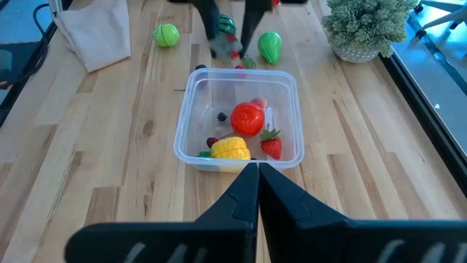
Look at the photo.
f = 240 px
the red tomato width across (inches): 2
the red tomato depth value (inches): 14
